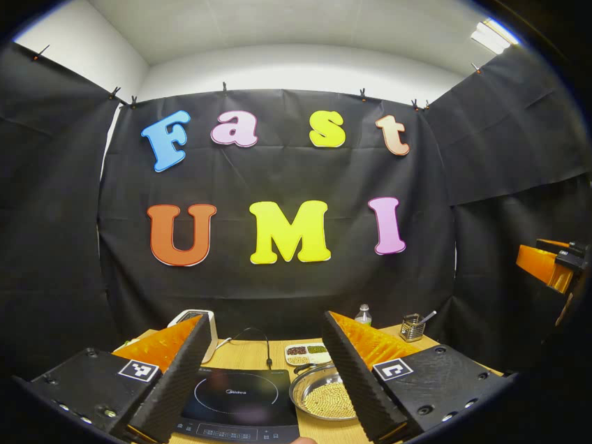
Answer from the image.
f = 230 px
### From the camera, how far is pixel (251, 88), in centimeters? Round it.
Roughly 117 cm from the viewpoint.

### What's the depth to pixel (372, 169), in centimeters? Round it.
About 102 cm from the camera.

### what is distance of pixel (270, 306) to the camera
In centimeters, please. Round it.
Approximately 87 cm.

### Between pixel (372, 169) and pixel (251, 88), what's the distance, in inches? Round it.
roughly 37 in

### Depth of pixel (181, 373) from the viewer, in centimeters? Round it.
The depth is 7 cm.

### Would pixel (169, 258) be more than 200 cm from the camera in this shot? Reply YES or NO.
NO.

